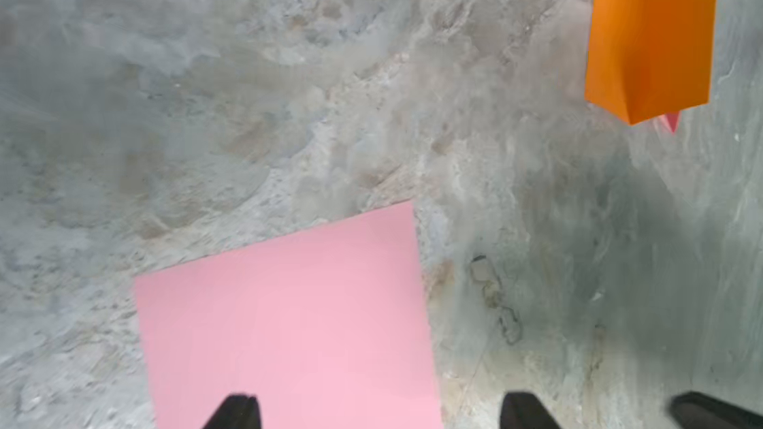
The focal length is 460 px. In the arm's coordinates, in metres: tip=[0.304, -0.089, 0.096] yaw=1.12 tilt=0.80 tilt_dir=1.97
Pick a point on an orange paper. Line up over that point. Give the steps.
Orange paper: at (653, 8)
Spot straight below the gripper: (235, 318)
Error right in the picture ≈ 0.297 m
Error up in the picture ≈ 0.176 m
Picture right, in the arm's axes = (cos(yaw), sin(yaw)) = (cos(1.12), sin(1.12)) = (0.436, 0.900)
Picture up, in the arm's axes = (-sin(yaw), cos(yaw)) = (-0.900, 0.436)
Move = error right × picture right + error up × picture up = 0.297 × (0.436, 0.900) + 0.176 × (-0.900, 0.436) = (-0.029, 0.344) m
New position = tip + move = (0.304, -0.089) + (-0.029, 0.344) = (0.275, 0.255) m
Length of the move = √((-0.029)² + 0.344²) = 0.345 m
Lined up to begin with (within 0.02 m)? 0.345 ≥ 0.02, so no
